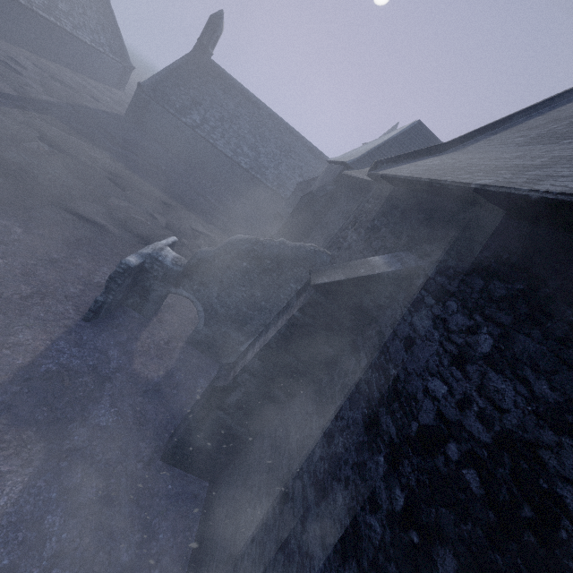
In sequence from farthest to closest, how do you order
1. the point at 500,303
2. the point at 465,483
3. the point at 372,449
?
the point at 372,449, the point at 500,303, the point at 465,483

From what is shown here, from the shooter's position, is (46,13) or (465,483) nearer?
(465,483)

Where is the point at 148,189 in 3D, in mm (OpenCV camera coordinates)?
(-7891, -5542, 16344)

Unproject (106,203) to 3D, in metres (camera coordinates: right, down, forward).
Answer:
(-7.64, -3.53, 12.20)

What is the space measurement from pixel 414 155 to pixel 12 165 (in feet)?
44.0

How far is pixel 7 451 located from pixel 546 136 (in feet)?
33.3

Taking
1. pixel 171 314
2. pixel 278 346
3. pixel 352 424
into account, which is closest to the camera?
pixel 352 424

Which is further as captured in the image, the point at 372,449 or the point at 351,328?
the point at 351,328

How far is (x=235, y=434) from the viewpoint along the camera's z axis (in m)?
5.36

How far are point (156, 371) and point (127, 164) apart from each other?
1537 centimetres

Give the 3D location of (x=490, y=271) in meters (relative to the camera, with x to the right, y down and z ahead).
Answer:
(2.08, -0.15, 2.93)

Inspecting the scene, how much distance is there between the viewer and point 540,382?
6.59 ft

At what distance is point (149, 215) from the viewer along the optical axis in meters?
13.9

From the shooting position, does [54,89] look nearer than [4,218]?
No

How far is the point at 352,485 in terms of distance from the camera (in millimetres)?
2857

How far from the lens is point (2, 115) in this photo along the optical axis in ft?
40.9

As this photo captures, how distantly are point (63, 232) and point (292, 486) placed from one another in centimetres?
996

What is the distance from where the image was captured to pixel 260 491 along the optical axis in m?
4.15

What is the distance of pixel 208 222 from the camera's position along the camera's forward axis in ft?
60.0

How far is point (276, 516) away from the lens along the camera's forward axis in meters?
3.56

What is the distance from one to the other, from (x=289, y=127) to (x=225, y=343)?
31.4m

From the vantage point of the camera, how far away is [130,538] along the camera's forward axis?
14.8ft

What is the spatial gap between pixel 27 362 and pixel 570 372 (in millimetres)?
7878
